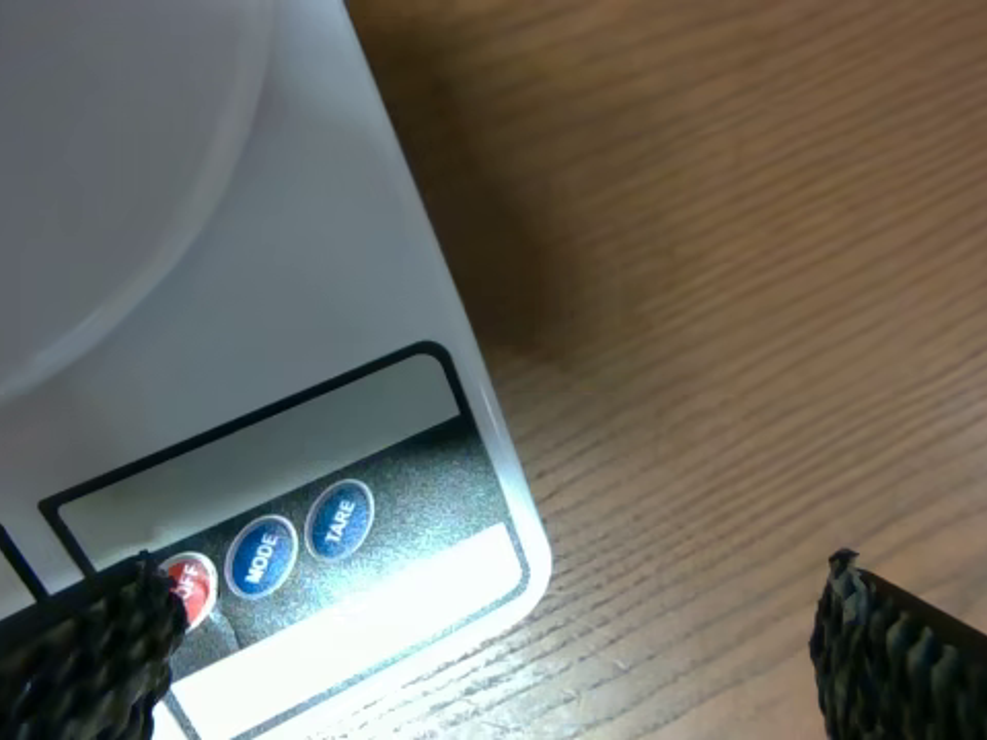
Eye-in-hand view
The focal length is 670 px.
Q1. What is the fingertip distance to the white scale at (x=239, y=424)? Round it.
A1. approx. 2 in

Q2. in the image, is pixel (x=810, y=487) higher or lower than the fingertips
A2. higher

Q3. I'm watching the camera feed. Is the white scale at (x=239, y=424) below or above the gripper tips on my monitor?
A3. above

